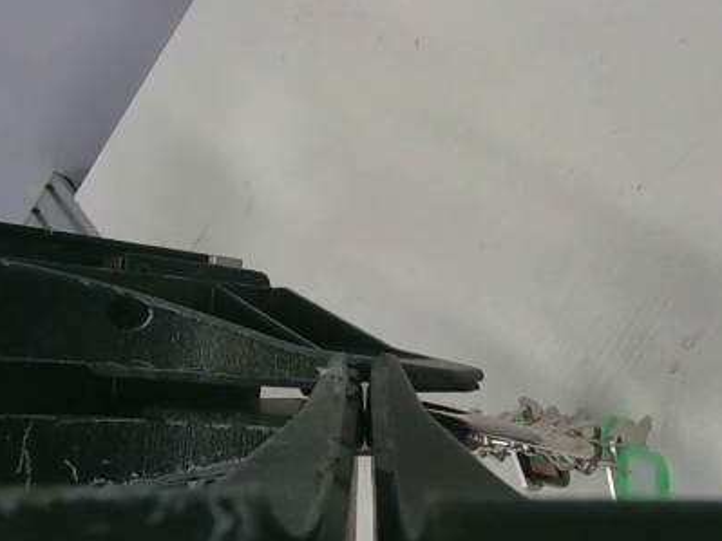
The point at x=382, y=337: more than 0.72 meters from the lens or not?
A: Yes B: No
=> B: No
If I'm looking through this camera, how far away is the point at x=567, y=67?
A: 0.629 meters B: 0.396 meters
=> B: 0.396 meters
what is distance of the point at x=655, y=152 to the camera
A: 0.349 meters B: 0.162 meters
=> A: 0.349 meters
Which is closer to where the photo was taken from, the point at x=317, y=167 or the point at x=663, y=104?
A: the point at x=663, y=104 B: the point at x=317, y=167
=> A: the point at x=663, y=104
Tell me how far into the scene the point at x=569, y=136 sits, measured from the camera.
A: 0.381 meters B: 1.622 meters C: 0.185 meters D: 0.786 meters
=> A: 0.381 meters
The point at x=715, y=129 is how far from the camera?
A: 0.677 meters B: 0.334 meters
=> B: 0.334 meters
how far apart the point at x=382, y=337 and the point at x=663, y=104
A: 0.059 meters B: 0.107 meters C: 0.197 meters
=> C: 0.197 meters
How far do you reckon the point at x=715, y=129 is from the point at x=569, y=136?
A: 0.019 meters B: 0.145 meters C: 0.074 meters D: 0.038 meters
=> C: 0.074 meters
